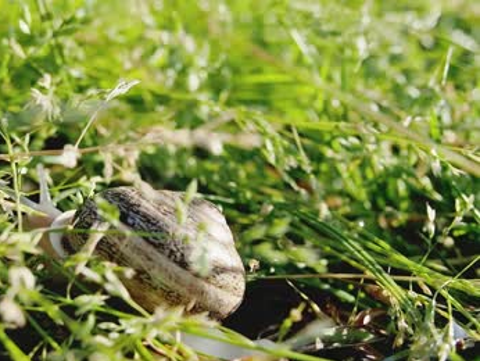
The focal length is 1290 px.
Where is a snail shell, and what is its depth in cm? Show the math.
Position in the image: (167, 250)
Endpoints: (82, 206), (243, 289)
Apparent size = sqrt((243 - 82)**2 + (289 - 206)**2) = 181 px
True size ~ 3.0 cm
Distance from the camera = focal length * true size / apparent size = 1290 * 3.0 / 181 = 21.4 cm
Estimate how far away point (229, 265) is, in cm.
21.6
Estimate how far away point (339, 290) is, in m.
0.24
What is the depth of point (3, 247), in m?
0.19
